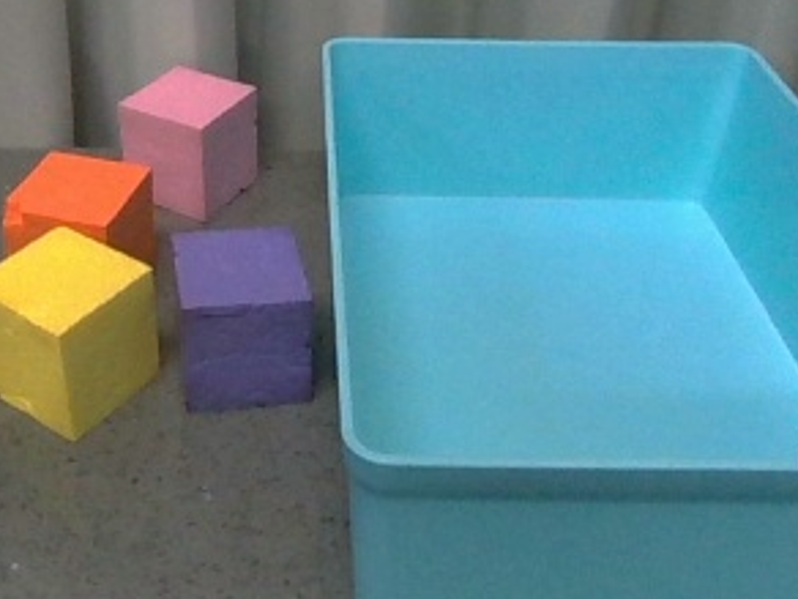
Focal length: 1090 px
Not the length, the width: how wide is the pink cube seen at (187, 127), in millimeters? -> 81mm
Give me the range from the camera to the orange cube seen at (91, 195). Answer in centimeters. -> 55cm
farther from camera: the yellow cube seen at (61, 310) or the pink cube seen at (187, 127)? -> The pink cube
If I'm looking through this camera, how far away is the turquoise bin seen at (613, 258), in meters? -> 0.60m
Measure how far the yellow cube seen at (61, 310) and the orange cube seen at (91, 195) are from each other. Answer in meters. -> 0.09m
